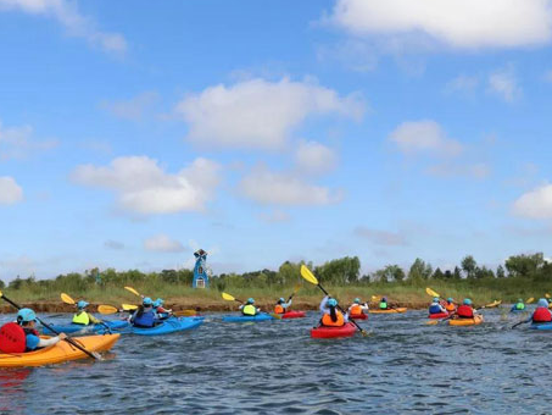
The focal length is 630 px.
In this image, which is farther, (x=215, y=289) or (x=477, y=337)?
(x=215, y=289)

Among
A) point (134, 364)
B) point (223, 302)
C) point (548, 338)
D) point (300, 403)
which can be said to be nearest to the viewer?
point (300, 403)

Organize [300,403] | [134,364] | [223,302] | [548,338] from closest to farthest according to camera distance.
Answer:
[300,403]
[134,364]
[548,338]
[223,302]

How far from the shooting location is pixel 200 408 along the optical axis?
9691mm

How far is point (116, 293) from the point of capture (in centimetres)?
3407

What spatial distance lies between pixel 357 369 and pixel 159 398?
4.89m

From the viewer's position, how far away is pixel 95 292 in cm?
3472

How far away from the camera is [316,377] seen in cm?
1242

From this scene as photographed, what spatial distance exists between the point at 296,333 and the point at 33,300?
62.8 feet

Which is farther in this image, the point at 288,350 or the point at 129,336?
the point at 129,336

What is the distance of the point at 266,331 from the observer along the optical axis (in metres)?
21.9

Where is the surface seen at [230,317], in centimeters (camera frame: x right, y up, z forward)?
(-190, -463, 2630)

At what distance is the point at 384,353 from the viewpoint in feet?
52.7

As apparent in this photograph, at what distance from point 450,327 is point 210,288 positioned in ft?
64.1

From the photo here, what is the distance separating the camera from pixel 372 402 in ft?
33.7

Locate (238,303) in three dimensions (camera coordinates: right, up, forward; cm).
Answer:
(-211, -534, 3498)

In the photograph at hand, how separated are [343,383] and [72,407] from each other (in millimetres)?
4913

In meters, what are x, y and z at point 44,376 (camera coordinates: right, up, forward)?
(-4.66, -3.40, 12.51)

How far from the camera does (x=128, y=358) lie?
15.2 meters

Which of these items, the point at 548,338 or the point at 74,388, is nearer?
the point at 74,388

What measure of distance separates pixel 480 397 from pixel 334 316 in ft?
28.7

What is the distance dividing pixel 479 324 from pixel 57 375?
58.2 feet

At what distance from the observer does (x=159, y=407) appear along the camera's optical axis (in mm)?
9771
